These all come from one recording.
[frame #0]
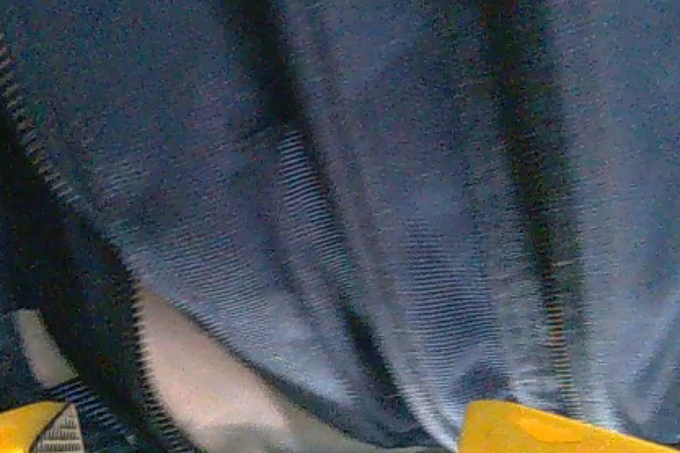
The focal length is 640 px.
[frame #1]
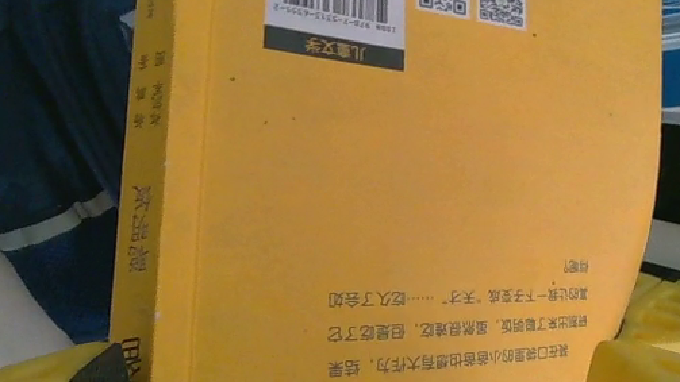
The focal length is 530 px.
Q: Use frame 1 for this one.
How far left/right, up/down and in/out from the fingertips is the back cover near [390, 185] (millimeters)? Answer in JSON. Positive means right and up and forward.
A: {"right_mm": 7, "up_mm": 17, "forward_mm": 36}
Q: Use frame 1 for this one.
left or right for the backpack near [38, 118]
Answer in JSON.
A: {"value": "left"}
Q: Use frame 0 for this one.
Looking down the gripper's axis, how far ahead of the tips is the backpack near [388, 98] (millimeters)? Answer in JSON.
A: {"value_mm": 30}
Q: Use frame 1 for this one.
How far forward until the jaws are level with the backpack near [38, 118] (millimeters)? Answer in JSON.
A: {"value_mm": 175}
